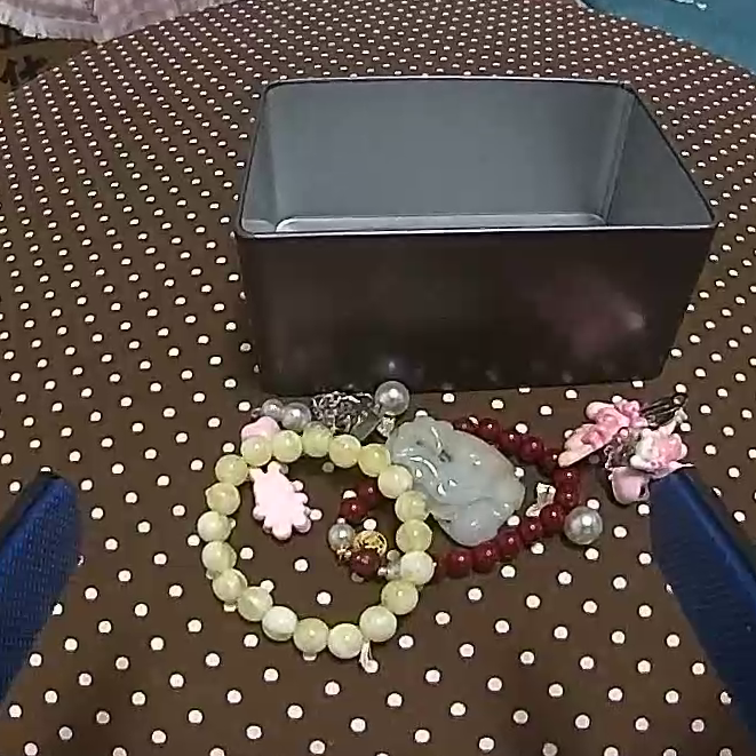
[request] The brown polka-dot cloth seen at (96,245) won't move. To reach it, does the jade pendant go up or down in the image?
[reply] up
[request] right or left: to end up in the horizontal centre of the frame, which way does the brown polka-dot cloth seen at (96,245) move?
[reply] right
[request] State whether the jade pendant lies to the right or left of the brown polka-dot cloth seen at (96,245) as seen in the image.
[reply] right
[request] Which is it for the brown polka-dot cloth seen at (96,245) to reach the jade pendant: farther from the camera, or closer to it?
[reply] closer
